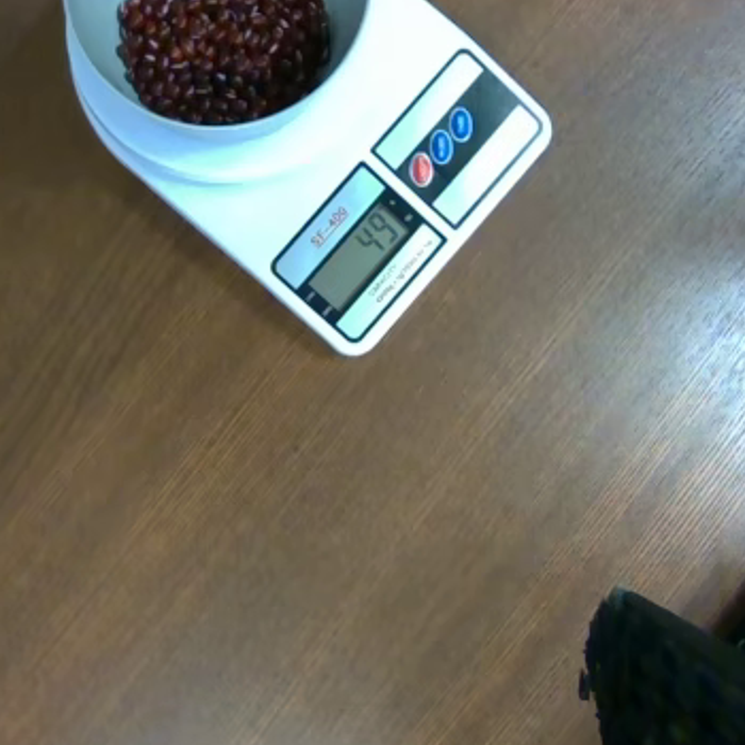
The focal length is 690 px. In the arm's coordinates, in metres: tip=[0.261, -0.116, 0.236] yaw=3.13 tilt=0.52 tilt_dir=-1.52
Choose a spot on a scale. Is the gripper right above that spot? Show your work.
Scale: pixel (309, 207)
Going straight down, the gripper lands at: (293, 477)
Offset right in the image ≈ 0.008 m
Offset up in the image ≈ 0.128 m
Image right, in the arm's axes = (cos(yaw), sin(yaw)) = (cos(3.13), sin(3.13)) = (-1.000, 0.012)
Image up, in the arm's axes = (-sin(yaw), cos(yaw)) = (-0.012, -1.000)
Move = offset right × image right + offset up × image up = 0.008 × (-1.000, 0.012) + 0.128 × (-0.012, -1.000) = (-0.010, -0.128) m
New position = tip + move = (0.261, -0.116) + (-0.010, -0.128) = (0.251, -0.244) m
Distance to move = √((-0.010)² + (-0.128)²) = 0.128 m
Lined up (within 0.02 m)? 0.128 ≥ 0.02, so no
